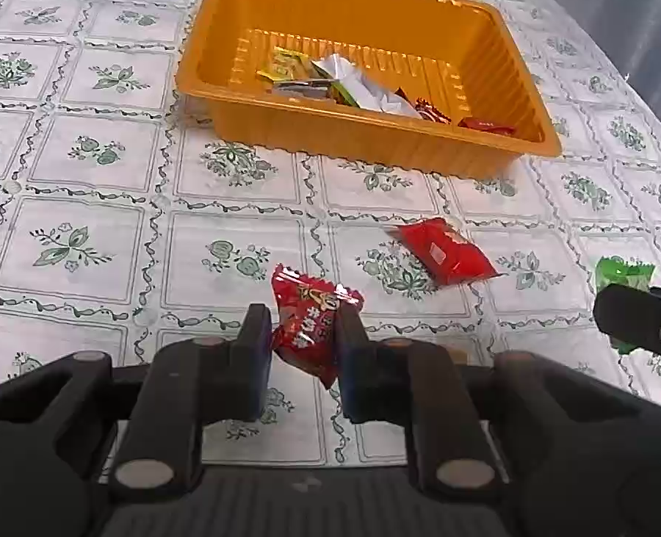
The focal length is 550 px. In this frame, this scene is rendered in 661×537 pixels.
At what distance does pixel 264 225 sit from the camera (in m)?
0.344

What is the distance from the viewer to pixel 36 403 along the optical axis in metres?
0.083

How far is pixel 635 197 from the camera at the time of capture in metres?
0.454

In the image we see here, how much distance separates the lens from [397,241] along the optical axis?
361mm

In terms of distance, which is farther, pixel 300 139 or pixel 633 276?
pixel 300 139

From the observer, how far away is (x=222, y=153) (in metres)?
0.376

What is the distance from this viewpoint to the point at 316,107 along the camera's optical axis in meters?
0.329

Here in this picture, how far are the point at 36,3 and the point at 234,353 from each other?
1.656ft

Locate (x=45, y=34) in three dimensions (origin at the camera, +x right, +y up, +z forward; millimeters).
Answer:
(-255, 200, 408)

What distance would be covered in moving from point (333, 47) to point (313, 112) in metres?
0.189

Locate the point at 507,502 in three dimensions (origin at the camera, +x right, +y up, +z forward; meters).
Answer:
(0.022, -0.030, 0.061)

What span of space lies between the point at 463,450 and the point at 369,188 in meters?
0.327

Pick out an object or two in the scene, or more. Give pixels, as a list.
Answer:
- red snack packet (309, 325)

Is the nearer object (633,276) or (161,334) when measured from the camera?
(633,276)

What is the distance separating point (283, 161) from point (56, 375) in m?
0.311

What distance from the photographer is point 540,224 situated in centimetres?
40.2

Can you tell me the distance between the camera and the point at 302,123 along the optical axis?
35.7 centimetres

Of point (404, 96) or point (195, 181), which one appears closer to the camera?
point (195, 181)
